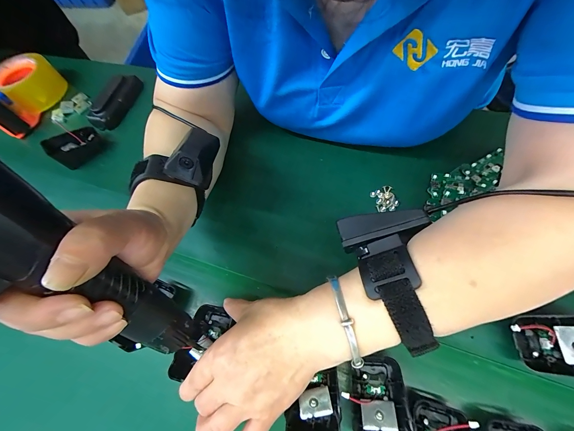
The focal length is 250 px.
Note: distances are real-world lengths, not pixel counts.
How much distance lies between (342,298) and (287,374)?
69mm

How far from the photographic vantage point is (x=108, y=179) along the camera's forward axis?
374mm

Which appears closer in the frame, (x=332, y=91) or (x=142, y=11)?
(x=332, y=91)

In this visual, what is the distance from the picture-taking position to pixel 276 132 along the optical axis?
1.211 ft

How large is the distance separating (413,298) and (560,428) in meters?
0.201

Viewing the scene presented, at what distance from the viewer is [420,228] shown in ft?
0.649

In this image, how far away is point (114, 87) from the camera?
16.21 inches

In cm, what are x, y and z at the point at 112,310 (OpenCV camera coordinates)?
(-9.7, 5.3, 14.1)

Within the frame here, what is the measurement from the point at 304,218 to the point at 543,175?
0.689 feet

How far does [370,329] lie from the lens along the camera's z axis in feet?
0.550

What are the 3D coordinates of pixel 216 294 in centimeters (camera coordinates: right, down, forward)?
(-8.1, 9.1, 29.1)

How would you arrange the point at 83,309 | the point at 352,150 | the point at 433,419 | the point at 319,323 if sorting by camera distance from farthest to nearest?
the point at 352,150 > the point at 433,419 > the point at 319,323 > the point at 83,309

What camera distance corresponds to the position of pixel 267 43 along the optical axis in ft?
0.740

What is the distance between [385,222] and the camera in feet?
0.678

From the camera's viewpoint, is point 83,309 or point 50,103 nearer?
point 83,309

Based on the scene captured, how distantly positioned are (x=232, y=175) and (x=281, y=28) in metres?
0.180

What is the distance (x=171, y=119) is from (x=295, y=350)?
259 millimetres

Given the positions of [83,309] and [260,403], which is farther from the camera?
[260,403]

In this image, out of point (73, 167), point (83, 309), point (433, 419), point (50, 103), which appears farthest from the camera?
point (50, 103)

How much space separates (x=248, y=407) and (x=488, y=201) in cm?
22.1

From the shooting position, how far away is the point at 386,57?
21.0 centimetres

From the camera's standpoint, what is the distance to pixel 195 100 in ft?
0.961

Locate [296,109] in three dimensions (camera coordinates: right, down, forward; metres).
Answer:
(0.010, -0.117, 0.280)
